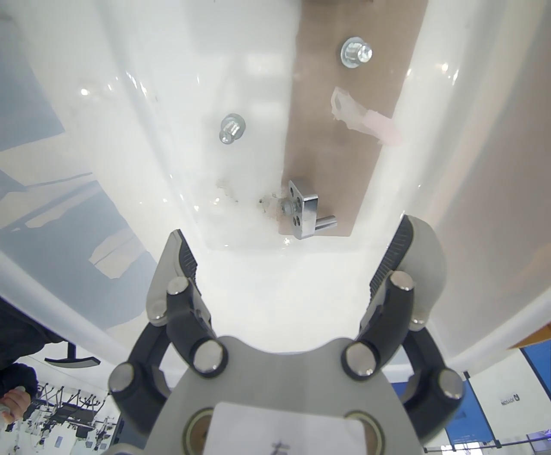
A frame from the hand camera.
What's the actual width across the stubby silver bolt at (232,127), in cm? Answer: To fit around the stubby silver bolt at (232,127), the fingers should spread 1.4 cm.
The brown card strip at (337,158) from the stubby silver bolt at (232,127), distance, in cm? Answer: The segment joining the brown card strip at (337,158) and the stubby silver bolt at (232,127) has a length of 7.0 cm.
